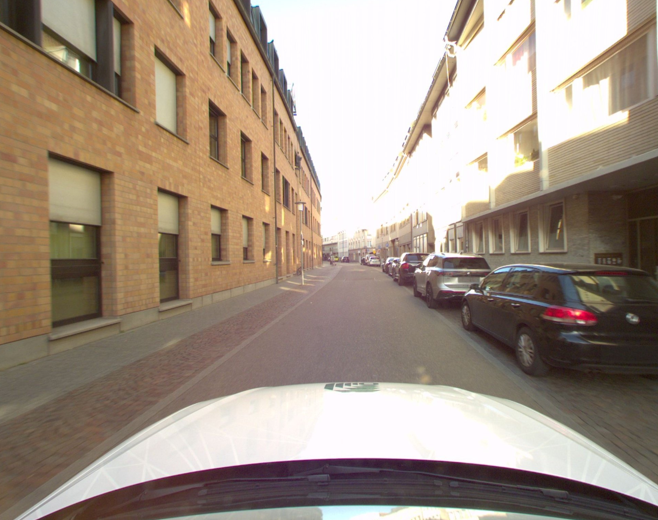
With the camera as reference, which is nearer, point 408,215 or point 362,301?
point 362,301

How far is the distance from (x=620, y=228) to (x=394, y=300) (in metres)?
6.24

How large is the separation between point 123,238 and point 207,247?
390cm

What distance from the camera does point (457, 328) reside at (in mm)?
6687

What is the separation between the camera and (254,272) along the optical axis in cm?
1639

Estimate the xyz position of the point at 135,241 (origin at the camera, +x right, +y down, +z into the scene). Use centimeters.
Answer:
(-458, -43, 818)

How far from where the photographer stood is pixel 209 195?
11.9 m

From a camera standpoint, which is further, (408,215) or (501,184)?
(408,215)

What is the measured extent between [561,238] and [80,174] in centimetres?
1218

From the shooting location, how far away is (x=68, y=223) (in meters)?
7.03

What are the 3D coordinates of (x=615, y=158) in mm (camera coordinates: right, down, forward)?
(5934, -2071, 6503)

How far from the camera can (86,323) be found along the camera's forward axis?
275 inches

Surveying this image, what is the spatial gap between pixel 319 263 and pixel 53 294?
48.9 metres

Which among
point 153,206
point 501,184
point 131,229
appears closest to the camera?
point 131,229

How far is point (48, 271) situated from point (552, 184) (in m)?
11.2

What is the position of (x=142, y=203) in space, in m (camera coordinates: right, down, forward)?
(-4.58, -1.39, 8.47)

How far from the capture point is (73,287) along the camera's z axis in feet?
23.3

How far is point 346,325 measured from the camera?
7.22 m

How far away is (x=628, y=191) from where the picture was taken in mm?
7683

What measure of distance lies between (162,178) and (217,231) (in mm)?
4006

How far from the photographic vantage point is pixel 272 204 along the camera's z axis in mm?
20049

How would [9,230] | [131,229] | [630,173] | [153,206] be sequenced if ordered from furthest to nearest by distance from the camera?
[153,206] → [131,229] → [630,173] → [9,230]
